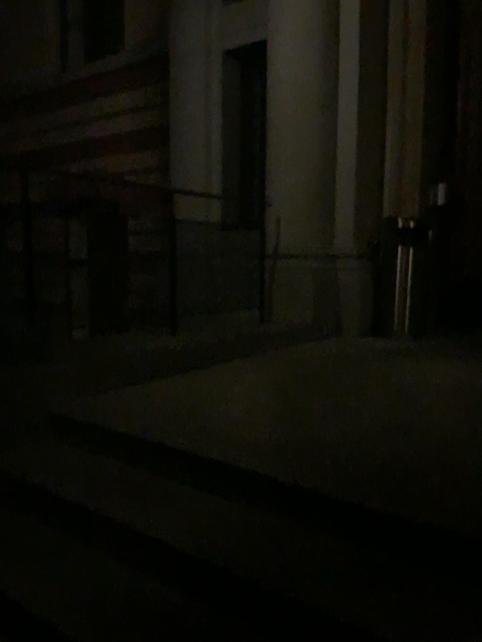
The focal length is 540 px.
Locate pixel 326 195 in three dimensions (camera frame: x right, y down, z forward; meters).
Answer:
(0.77, -1.06, 4.86)

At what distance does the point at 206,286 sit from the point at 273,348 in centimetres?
71

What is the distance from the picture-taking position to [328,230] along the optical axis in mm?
4867

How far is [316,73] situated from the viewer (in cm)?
466

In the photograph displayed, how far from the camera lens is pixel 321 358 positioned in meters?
3.64

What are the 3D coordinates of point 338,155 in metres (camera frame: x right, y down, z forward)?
(0.87, -1.40, 4.77)

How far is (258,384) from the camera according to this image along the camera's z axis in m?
2.98

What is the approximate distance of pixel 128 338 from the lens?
3242 millimetres

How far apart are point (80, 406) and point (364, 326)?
9.25ft

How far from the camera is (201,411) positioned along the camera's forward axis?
2459 mm

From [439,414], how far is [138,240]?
2104mm

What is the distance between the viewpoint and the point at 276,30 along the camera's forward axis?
178 inches

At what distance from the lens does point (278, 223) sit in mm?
4719

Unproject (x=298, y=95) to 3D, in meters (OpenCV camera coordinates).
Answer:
(0.50, -1.87, 4.62)

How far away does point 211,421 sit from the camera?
2.29 meters
